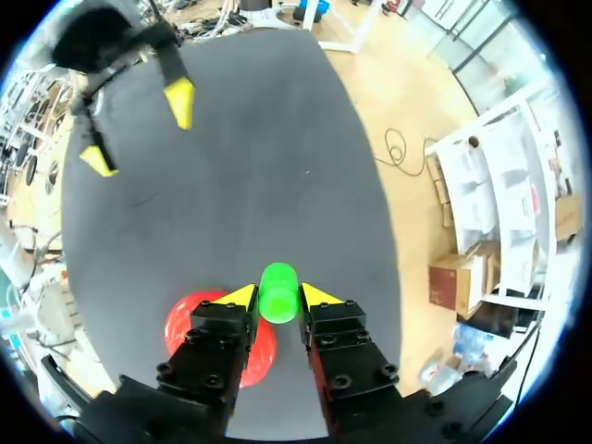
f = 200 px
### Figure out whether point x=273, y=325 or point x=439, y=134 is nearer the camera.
point x=273, y=325

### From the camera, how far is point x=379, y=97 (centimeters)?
117.9 cm

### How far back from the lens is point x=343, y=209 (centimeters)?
27.9 cm

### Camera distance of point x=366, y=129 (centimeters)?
112.2 cm

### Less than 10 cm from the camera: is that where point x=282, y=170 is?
no

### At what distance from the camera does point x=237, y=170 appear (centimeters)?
26.9 cm

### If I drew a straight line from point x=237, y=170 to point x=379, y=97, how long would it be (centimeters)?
148.2 cm

